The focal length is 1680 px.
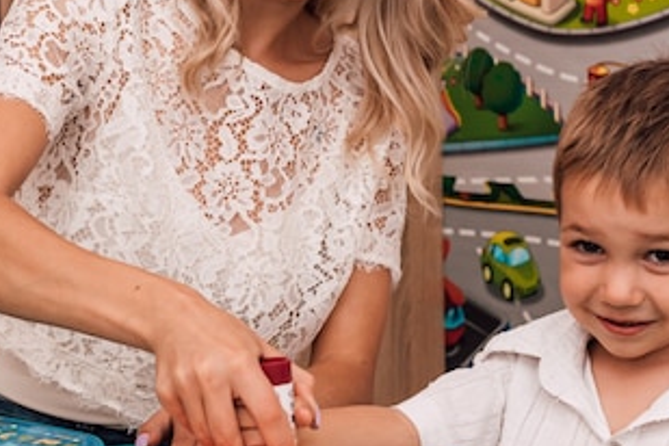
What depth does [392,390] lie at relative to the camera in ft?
8.65

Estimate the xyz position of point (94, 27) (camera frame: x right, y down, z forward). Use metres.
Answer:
(-0.25, -0.20, 1.75)

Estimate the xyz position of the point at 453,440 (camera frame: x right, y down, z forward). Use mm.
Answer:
(111, 202, 1567)

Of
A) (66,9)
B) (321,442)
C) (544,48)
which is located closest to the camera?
(321,442)

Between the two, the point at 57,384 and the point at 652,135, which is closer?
the point at 652,135

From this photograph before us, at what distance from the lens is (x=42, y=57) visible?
66.3 inches

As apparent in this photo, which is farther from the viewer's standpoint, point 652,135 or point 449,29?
point 449,29

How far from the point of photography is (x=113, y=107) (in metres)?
1.79

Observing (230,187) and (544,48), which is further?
(544,48)

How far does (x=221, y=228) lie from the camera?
1.83 m

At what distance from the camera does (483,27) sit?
2728 millimetres

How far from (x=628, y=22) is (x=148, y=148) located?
3.35ft

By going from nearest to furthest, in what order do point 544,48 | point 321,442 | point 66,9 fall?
point 321,442 → point 66,9 → point 544,48

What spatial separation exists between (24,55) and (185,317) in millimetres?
448

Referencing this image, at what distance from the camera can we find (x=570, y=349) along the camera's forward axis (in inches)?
61.5

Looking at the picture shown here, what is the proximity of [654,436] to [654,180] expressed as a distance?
0.74 feet

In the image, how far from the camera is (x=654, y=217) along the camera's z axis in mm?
1465

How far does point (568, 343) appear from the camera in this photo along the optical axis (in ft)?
5.13

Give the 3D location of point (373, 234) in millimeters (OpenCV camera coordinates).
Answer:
(45, 14, 1925)

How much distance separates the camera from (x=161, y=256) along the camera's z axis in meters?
1.81

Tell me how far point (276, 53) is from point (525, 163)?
2.79 ft

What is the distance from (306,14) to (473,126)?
80cm

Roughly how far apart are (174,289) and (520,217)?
1.42 metres
